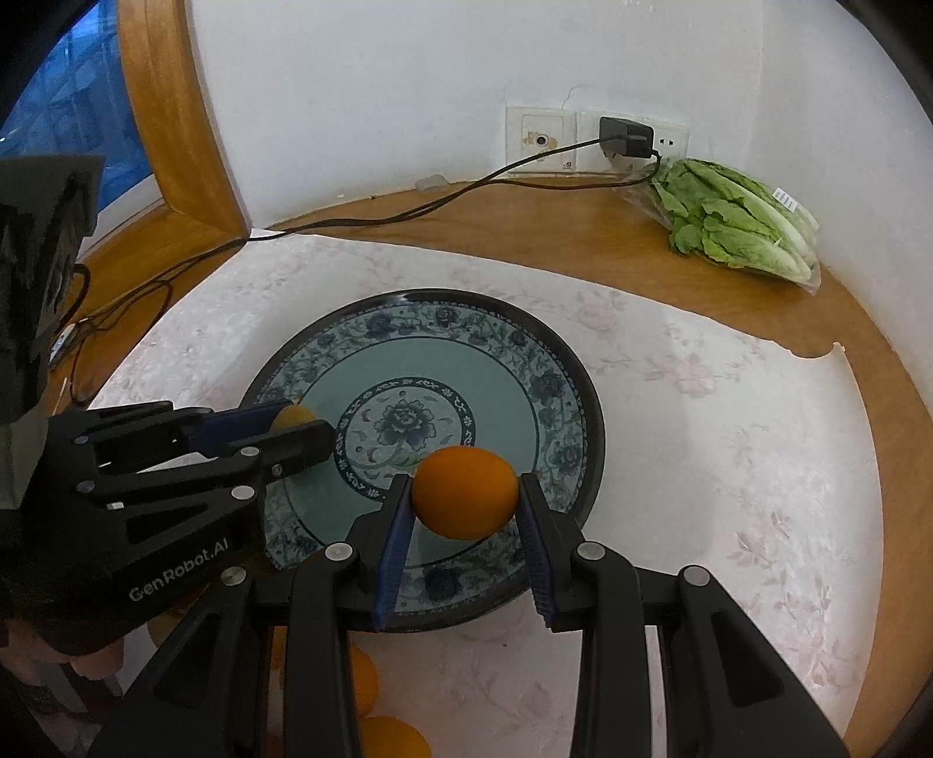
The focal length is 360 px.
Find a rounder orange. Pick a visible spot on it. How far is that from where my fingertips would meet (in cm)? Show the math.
Where the fingertips would meet: pixel (470, 491), depth ~ 12.9 cm
Rounder orange: pixel (465, 490), depth ~ 10.3 cm
Forward = object depth - fingertip depth = 10.3 - 12.9 = -2.6 cm
Right of the fingertips ~ -0.2 cm
Down from the fingertips ~ -0.8 cm
Straight-line distance = sqrt(forward**2 + right**2 + down**2) = sqrt((-2.6)**2 + (-0.2)**2 + (-0.8)**2) = 2.7 cm
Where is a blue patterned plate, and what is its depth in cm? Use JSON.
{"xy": [409, 375], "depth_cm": 18.5}
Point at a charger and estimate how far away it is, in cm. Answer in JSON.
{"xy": [623, 137], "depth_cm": 28.6}
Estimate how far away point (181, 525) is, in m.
0.06
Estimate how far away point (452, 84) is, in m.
0.29
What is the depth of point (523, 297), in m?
0.23
